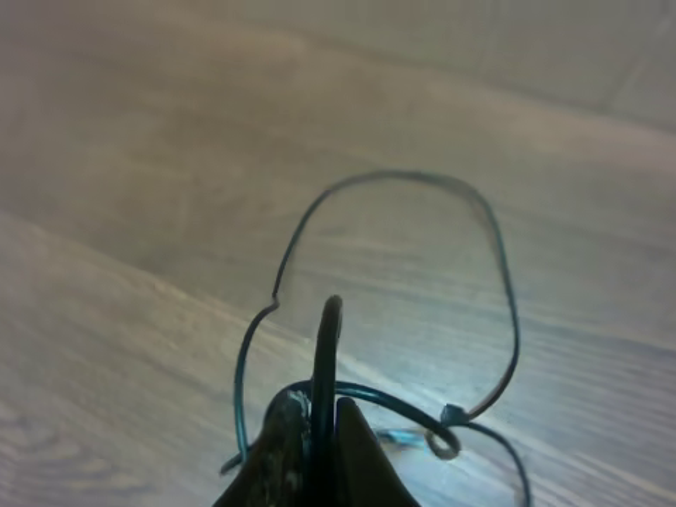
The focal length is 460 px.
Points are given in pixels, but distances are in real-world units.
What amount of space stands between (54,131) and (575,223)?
1.998 ft

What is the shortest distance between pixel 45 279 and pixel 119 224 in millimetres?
91

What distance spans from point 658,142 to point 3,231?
0.726 m

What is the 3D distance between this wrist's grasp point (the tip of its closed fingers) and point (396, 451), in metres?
0.318

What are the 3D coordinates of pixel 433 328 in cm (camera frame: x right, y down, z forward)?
(8.7, 6.9, 42.4)

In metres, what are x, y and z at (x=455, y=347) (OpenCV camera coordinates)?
(0.106, 0.085, 0.415)

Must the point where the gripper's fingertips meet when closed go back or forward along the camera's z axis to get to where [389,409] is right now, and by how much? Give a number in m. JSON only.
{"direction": "forward", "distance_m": 0.300}

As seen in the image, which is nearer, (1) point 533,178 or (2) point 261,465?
(2) point 261,465

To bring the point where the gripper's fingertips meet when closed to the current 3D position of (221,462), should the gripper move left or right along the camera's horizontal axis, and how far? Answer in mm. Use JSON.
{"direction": "left", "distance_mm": 96}

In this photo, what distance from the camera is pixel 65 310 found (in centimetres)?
45.0

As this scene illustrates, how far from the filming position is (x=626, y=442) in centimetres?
37.5

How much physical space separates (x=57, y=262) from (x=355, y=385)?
0.337 m

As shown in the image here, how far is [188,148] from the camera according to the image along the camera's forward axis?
530 millimetres

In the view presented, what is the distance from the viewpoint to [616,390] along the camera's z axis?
0.392 m

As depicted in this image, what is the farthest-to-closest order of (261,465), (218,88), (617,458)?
(218,88), (617,458), (261,465)

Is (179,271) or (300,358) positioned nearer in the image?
(300,358)

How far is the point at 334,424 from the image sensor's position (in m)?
0.080

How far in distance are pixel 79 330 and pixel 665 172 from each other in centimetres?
62.1

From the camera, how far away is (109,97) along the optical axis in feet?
1.883

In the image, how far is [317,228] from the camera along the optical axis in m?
0.475

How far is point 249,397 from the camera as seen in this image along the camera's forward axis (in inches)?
15.94

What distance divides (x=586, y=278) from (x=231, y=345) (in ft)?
1.122

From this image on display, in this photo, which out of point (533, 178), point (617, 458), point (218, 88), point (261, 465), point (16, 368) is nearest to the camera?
point (261, 465)

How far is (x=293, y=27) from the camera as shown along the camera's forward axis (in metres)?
0.603

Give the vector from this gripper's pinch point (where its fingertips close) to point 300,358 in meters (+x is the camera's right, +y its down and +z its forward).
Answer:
(-0.032, 0.061, 0.323)

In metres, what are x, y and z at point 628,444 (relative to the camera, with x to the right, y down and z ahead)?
(0.237, 0.155, 0.374)

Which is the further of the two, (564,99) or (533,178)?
(564,99)
